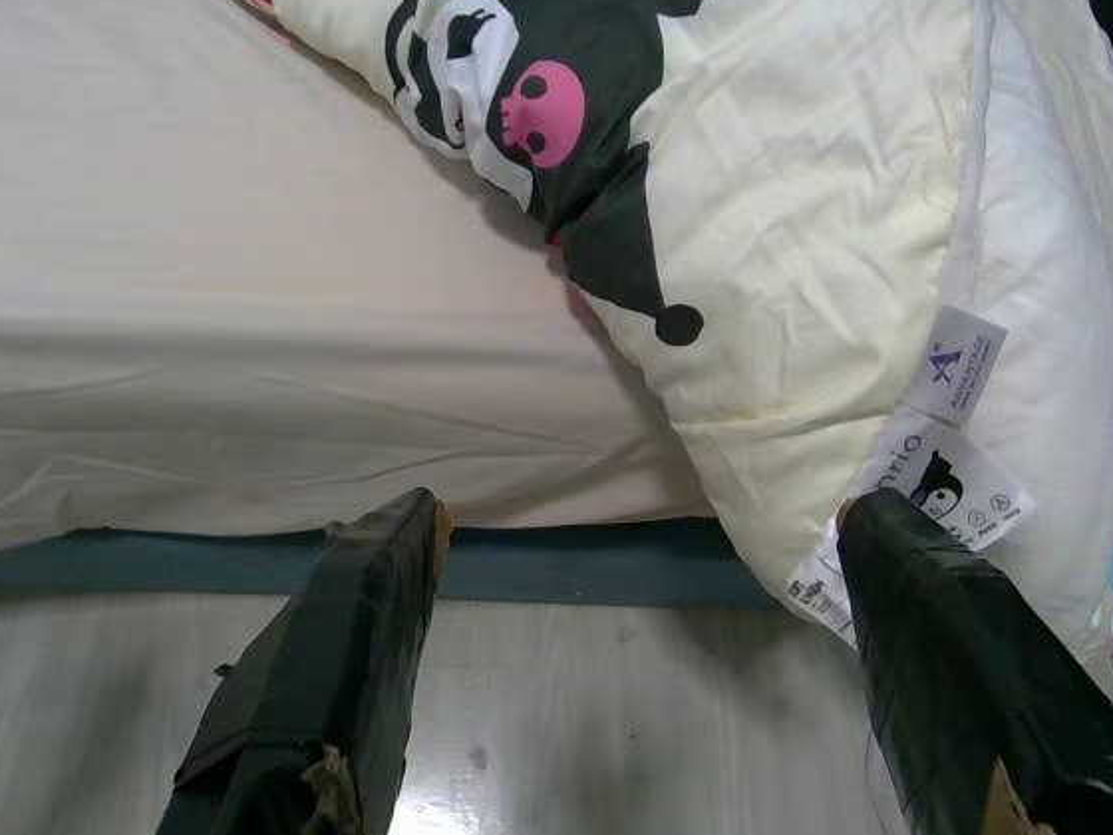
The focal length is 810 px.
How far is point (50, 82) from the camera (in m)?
0.395
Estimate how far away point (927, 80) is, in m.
0.277
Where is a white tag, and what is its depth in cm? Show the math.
Position in the image: (964, 346)
Edge pixels: (933, 416), (976, 316)
Size in the image = √((976 − 933)² + (416 − 316)²) = 109 px
Real size ≈ 3.9 cm
Distance from the camera = focal length × real size / size in the image = 810 × 3.9 / 109 = 29.0 cm
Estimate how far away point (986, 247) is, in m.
0.290
